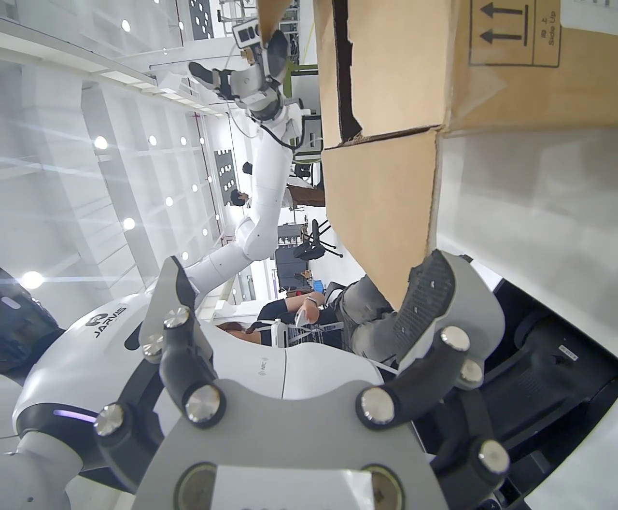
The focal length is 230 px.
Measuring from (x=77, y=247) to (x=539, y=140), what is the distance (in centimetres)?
536.7

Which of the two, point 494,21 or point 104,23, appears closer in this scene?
point 494,21

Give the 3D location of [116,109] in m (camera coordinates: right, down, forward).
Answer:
(-3.440, -2.653, 4.162)

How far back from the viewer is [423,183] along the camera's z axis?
0.383 feet

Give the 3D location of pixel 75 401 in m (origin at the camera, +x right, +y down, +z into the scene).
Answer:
(-0.305, 0.208, 0.295)

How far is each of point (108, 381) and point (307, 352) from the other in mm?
321

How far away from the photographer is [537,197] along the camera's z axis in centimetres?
19.9

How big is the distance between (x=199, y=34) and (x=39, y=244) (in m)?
5.36

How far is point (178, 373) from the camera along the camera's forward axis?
67 mm

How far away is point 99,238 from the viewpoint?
13.393 feet

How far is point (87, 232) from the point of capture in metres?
3.87

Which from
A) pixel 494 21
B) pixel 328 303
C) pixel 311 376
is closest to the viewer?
pixel 494 21

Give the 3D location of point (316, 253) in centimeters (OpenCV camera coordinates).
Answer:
(27.4, 6.8, 383.3)

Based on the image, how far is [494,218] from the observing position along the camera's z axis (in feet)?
0.83

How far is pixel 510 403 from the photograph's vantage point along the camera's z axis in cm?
50.1

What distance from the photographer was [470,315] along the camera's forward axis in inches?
2.85

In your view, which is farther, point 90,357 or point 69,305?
point 69,305

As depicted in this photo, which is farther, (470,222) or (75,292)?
(75,292)

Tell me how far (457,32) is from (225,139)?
7386 mm

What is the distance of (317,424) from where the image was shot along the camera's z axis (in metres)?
0.06

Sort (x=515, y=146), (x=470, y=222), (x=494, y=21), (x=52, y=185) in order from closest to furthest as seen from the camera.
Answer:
1. (x=494, y=21)
2. (x=515, y=146)
3. (x=470, y=222)
4. (x=52, y=185)

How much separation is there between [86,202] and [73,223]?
41.8 centimetres

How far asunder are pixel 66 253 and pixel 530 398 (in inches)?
211.74
